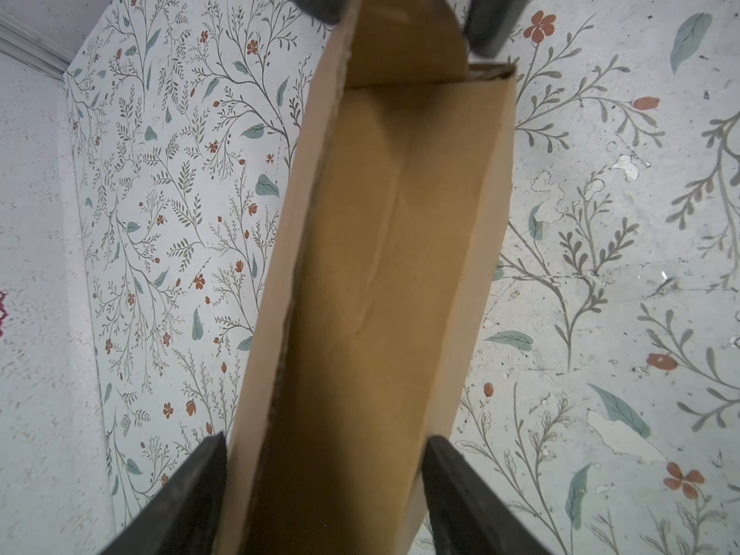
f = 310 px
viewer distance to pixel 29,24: 0.460 meters.
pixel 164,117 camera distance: 0.361 meters.
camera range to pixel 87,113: 0.436 meters.
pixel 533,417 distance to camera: 0.205 meters.
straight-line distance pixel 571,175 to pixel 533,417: 0.139 meters.
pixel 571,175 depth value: 0.207 meters.
